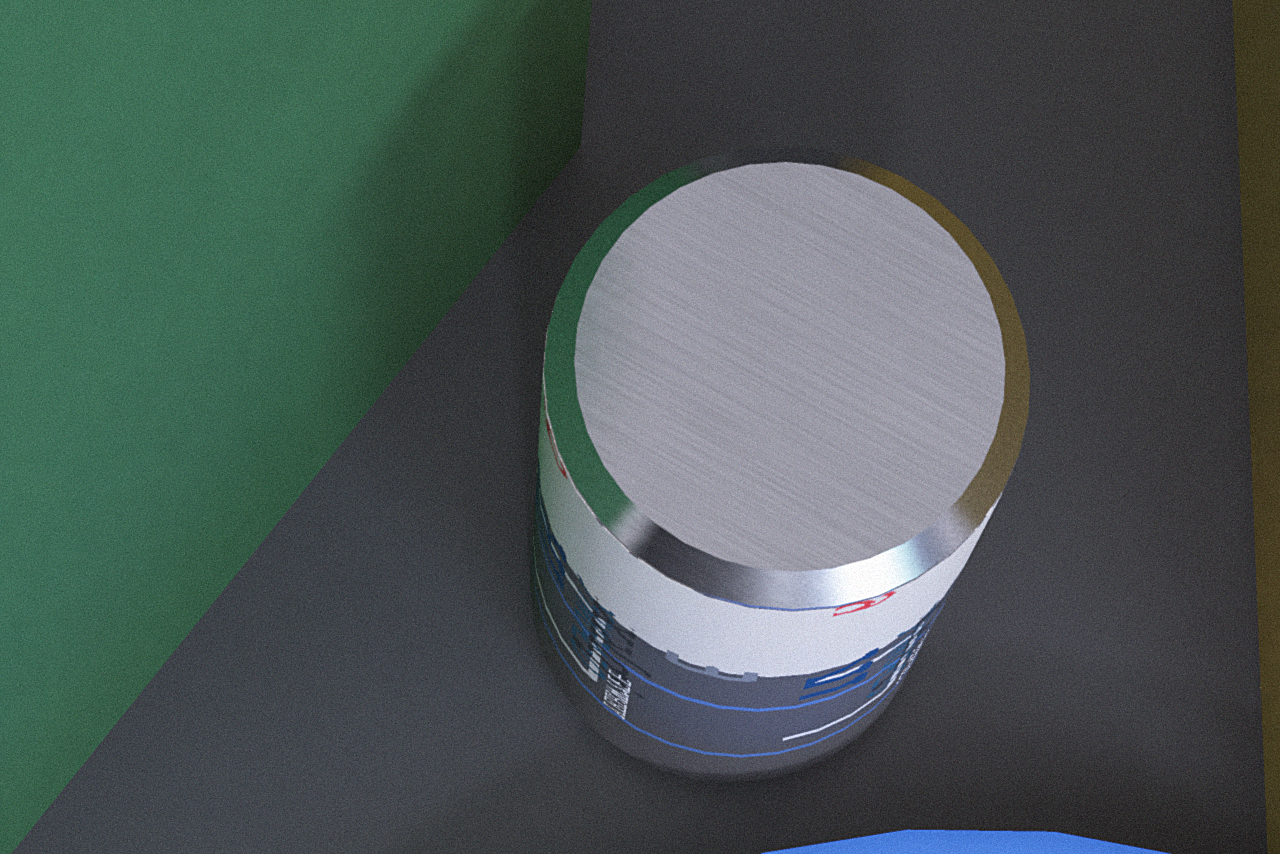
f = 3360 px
Which is nearer to the camera, would you say: the spot at (356, 150) or the spot at (1272, 301)?
the spot at (356, 150)
how far apart the spot at (911, 679) and the can at (765, 455)
In millimeters, please. Spell it out.
one hundred twenty-seven millimetres
What's the camera depth reading for the can at (765, 455)? In millimeters, please. Spell it out.
four hundred forty-six millimetres
What distance separates the spot at (865, 477) from the camera? In millimeters, please. Spell it out.
four hundred forty-six millimetres
the camera and the spot at (911, 679) less than 1400 millimetres apart? Reply YES or NO.
YES
Kindly provide the distance between the spot at (356, 150) and the spot at (608, 235). In millimeters, please. Spell it out.
thirty-nine millimetres
what depth is the spot at (430, 811) at
In millimeters, please. Spell it out.
five hundred fifty-three millimetres
